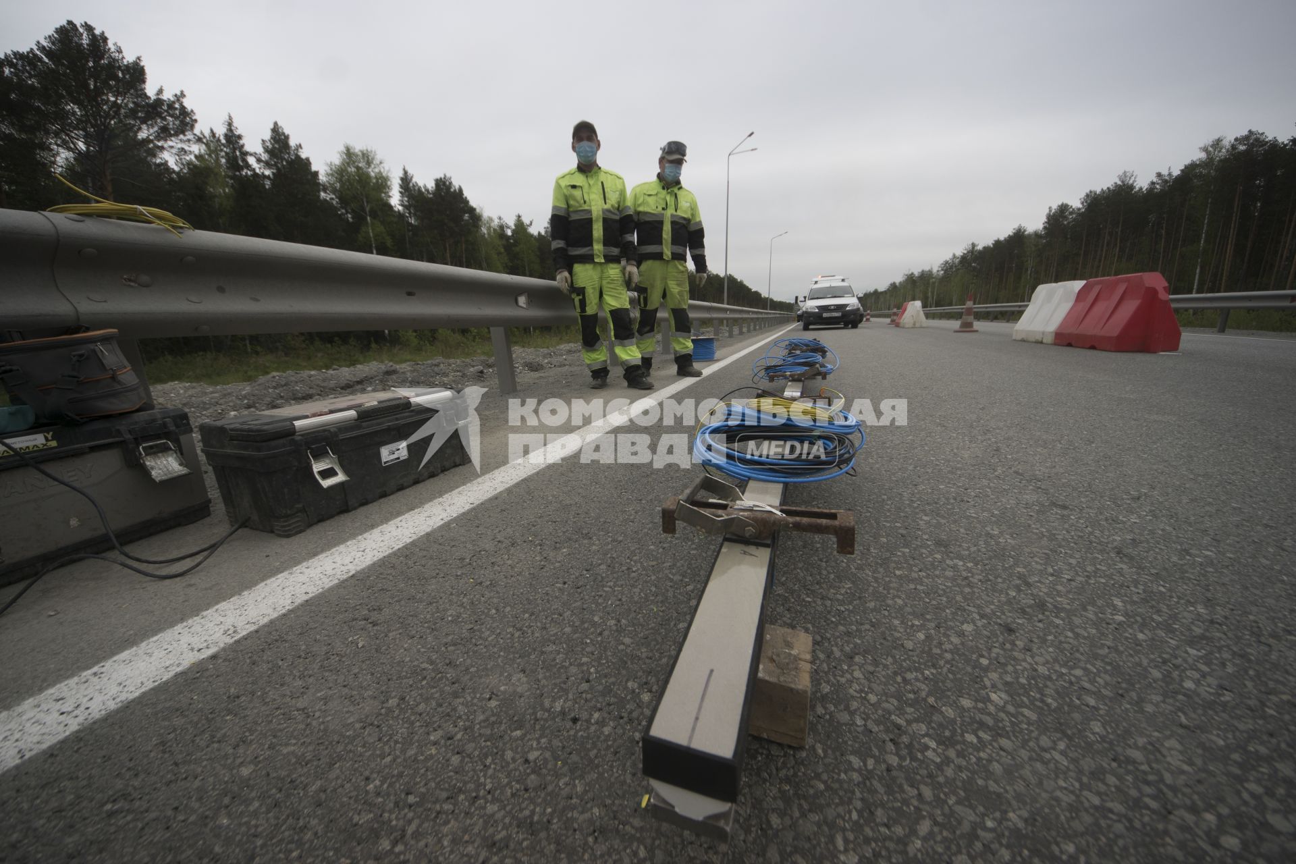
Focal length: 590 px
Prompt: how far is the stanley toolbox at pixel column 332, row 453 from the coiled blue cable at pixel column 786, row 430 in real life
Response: around 1.15 m

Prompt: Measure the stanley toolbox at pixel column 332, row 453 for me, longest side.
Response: around 0.65 m

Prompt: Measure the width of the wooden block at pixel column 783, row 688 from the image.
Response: around 0.07 m

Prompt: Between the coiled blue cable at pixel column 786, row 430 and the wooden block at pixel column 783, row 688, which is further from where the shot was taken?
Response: the coiled blue cable

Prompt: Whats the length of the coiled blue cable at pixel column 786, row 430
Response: around 0.42 m

